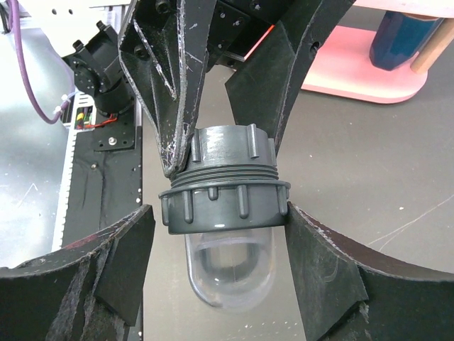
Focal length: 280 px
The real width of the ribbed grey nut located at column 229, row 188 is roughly 5.2cm.
